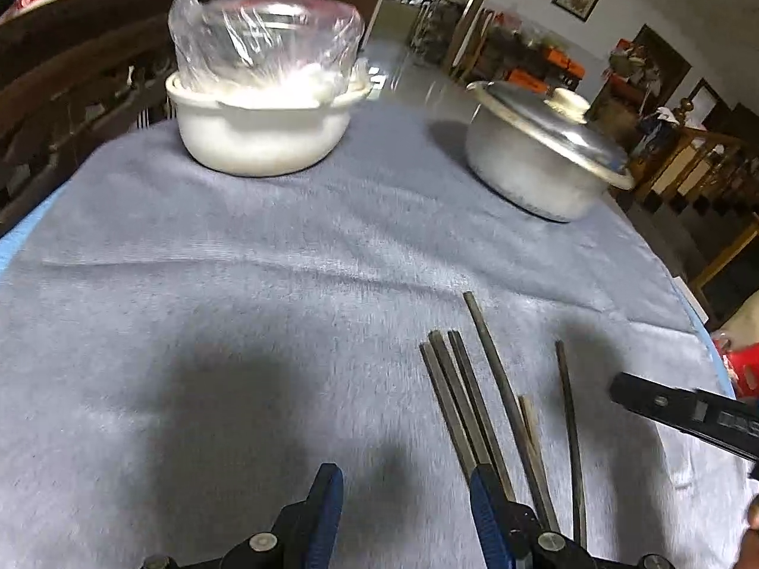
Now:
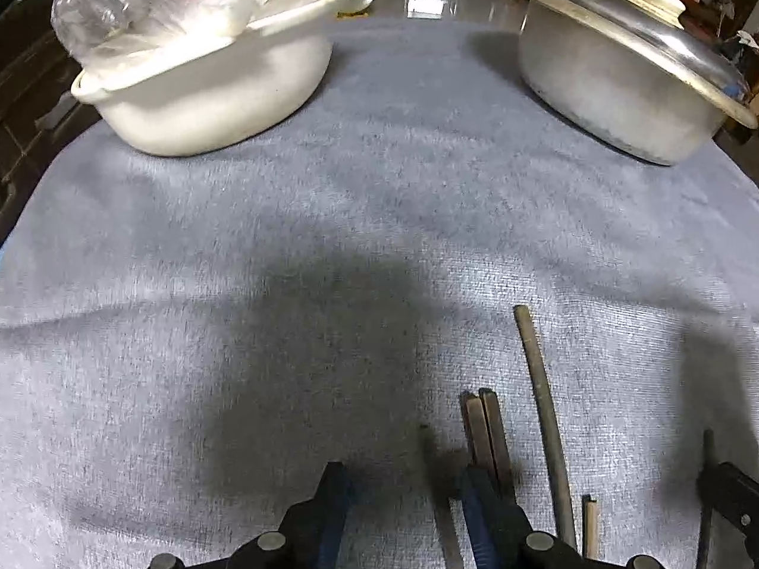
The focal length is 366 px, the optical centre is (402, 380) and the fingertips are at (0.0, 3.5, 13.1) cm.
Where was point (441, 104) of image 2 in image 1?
[410, 173]
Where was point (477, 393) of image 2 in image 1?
[447, 333]
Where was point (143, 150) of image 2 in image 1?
[201, 162]
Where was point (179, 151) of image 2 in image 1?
[234, 170]
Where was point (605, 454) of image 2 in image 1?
[528, 373]
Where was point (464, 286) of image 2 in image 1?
[434, 278]
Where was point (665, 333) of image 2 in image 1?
[558, 314]
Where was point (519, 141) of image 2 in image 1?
[462, 203]
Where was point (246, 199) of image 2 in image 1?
[292, 213]
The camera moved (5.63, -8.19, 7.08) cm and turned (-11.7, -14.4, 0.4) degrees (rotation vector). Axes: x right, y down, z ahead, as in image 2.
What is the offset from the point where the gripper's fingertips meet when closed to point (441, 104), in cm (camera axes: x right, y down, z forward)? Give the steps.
Match in image 1: (410, 173)
Lens distortion: too large to triangulate
Depth by eye ≈ 19.3 cm
Right of the camera ≈ 2.6 cm
Down from the camera ≈ -18.5 cm
Offset = (right, down, depth) - fingertips = (2.6, -18.5, 19.3) - (0.0, 3.5, 13.1) = (2.6, -22.0, 6.2) cm
Between the fingers? no
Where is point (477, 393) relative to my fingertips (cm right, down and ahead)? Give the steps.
Match in image 1: (447, 333)
Lens distortion: small
Without the rotation = (447, 333) rotated by (11.7, 14.4, -0.4) degrees = (550, 247)
Disparity in y = 247 - 393 = -146 px
Pixels from centre = 247 - 380 = -133 px
Depth = (focal length × move down - pixels from centre × move ahead) / disparity = (366 × (-8.19) - (-133) × 7.08) / (-146) = (-2997.54 - (-941.64)) / (-146) = -2055.9 / (-146) = 14.1 cm
Right of the camera = (x - centre x) × depth / focal length = (477 - 402) × 14.1 / 366 = 2.9 cm
Down from the camera = (y - centre y) × depth / focal length = (393 - 380) × 14.1 / 366 = 0.5 cm
Offset = (right, down, depth) - fingertips = (2.9, 0.5, 14.1) - (0.0, 3.5, 13.1) = (2.9, -3.0, 1.0) cm
Between the fingers? no
